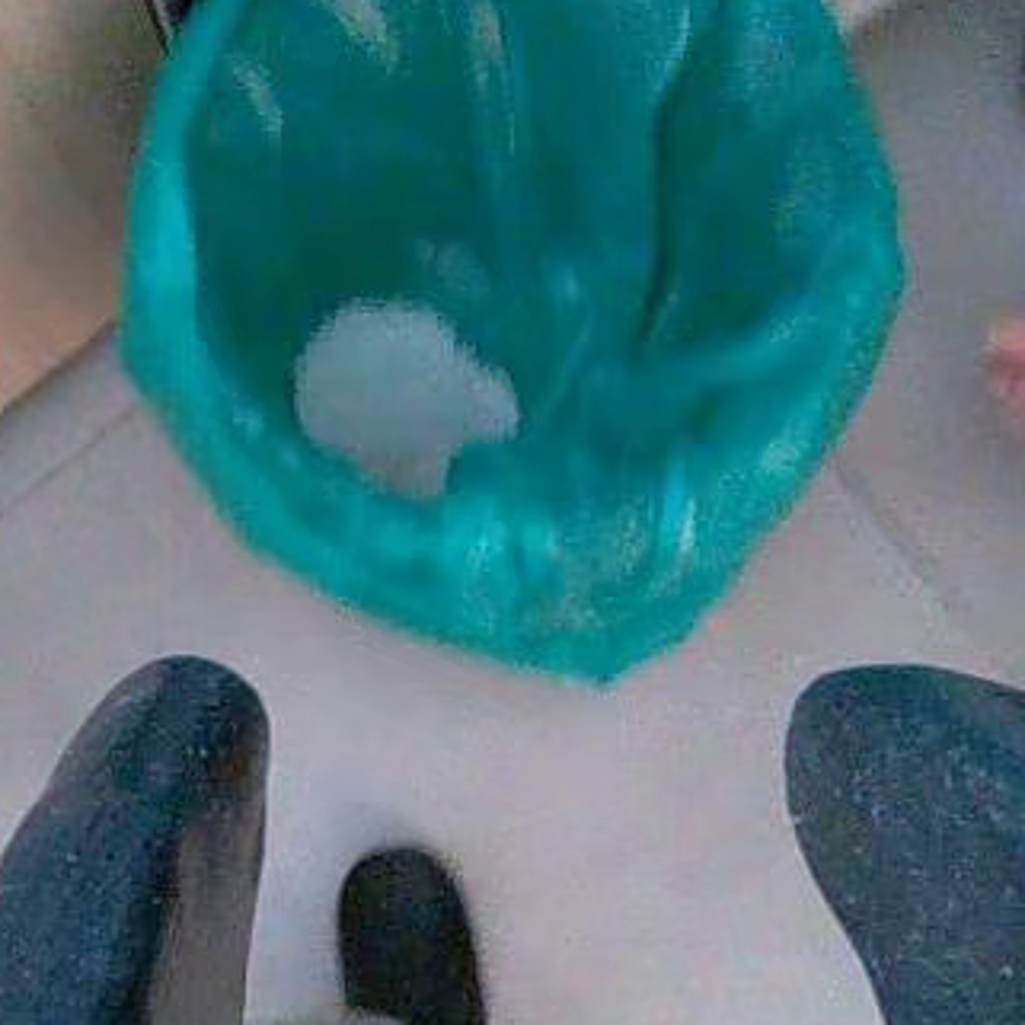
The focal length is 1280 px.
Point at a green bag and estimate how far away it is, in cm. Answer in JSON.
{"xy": [509, 288], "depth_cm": 61.0}
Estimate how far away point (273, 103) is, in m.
0.473
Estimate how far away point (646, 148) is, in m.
0.513
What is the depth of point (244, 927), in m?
0.092
